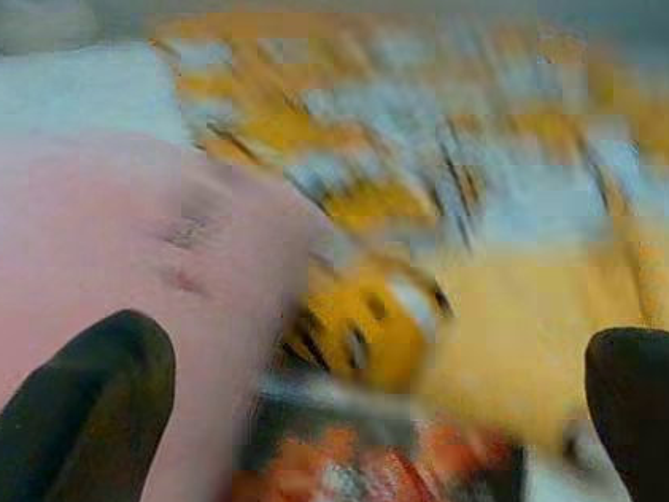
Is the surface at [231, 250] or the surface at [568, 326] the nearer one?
The surface at [231, 250].
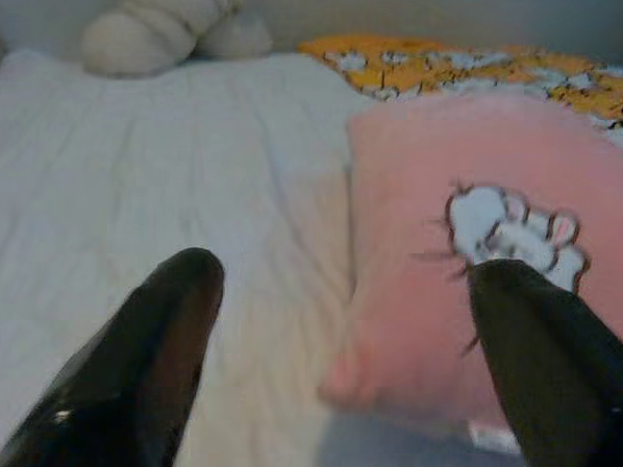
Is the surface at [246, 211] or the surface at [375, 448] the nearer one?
The surface at [375, 448].
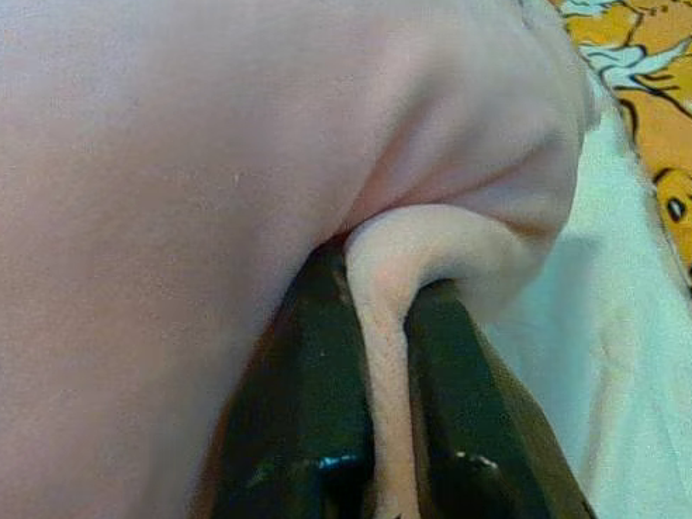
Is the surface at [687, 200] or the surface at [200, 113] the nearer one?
The surface at [200, 113].
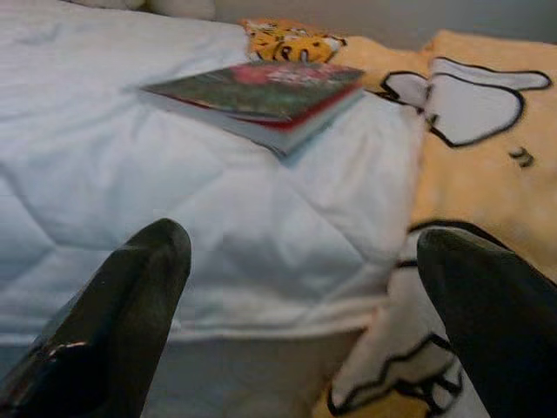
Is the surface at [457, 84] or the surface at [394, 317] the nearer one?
The surface at [394, 317].
